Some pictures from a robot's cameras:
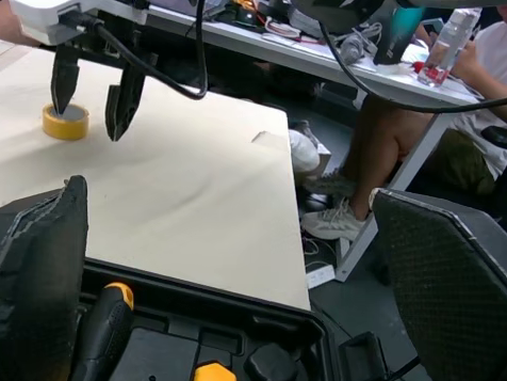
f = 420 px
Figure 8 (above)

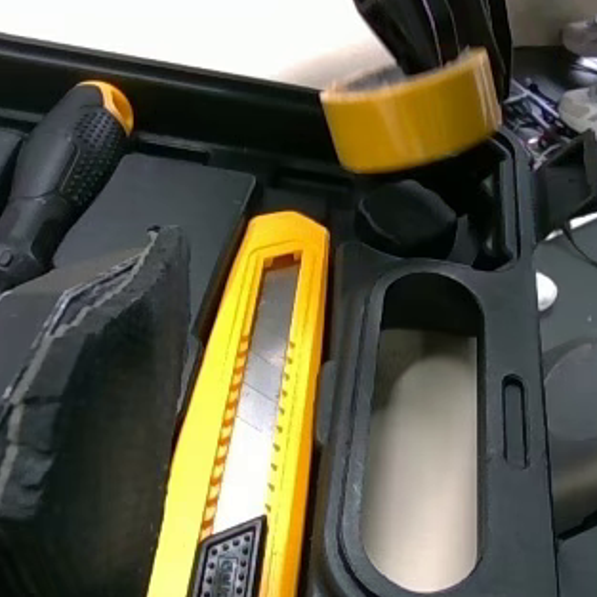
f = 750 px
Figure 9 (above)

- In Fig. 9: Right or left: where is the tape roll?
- Right
